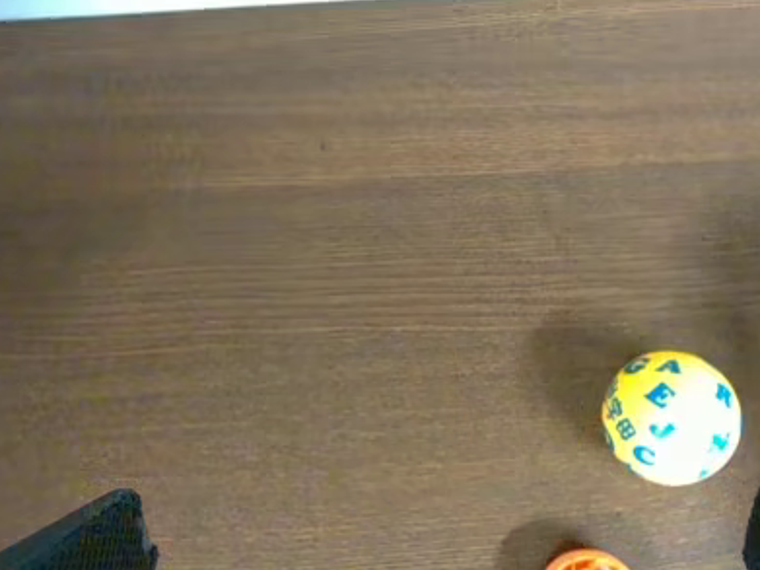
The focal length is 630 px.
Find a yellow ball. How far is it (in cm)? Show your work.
Pixel: (671, 413)
Endpoints: (603, 419), (741, 419)
Span in the image = 741 - 603 = 138 px
Actual span ≈ 6.4 cm
Depth = focal length × actual span / span in the image = 630 × 6.4 / 138 = 29.2 cm
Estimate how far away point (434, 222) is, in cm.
39.6
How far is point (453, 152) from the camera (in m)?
0.41
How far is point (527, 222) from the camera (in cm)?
39.5
